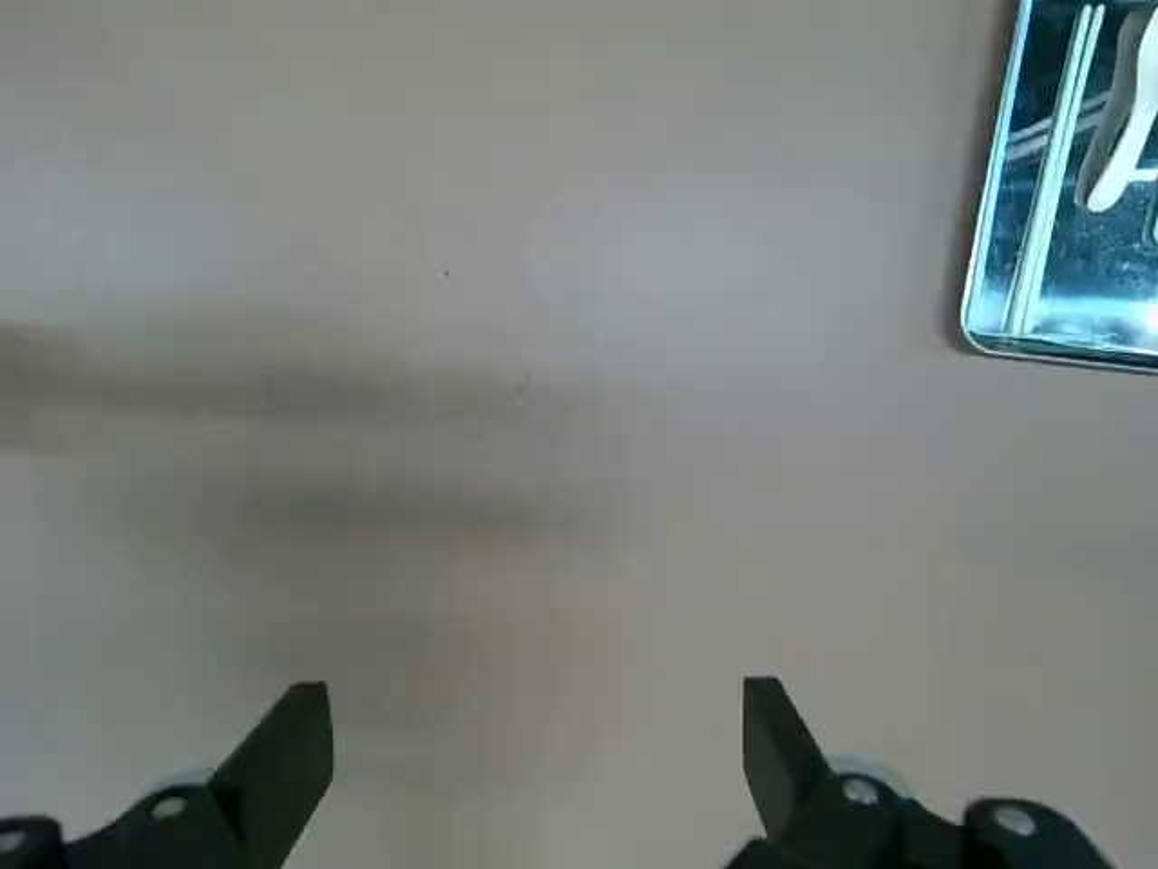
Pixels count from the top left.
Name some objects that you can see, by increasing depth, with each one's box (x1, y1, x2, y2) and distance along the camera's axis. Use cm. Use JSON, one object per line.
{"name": "white plastic utensil", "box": [1075, 9, 1154, 208], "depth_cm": 49.5}
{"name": "clear glass tray", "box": [961, 0, 1158, 371], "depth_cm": 51.3}

